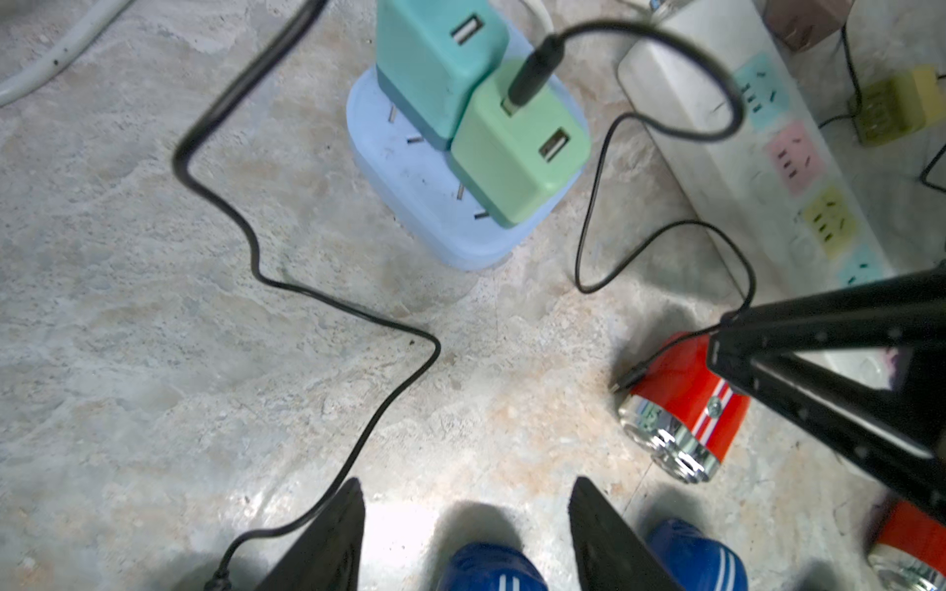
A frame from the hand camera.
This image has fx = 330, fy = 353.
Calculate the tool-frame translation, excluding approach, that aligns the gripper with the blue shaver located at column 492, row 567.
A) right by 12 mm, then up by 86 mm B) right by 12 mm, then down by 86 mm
B)
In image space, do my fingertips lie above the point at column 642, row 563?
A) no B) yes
B)
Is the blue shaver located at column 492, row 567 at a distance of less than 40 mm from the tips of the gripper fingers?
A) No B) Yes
A)
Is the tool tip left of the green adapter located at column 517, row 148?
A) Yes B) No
A)
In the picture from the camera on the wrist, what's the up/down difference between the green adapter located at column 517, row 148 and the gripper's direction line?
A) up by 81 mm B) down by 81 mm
A)
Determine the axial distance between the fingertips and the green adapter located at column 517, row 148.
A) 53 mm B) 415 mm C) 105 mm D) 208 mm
A)
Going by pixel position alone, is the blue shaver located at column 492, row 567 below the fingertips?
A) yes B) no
A)
